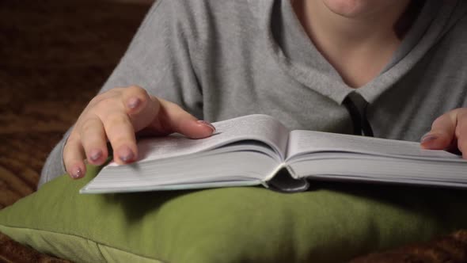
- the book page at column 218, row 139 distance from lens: 0.774 metres
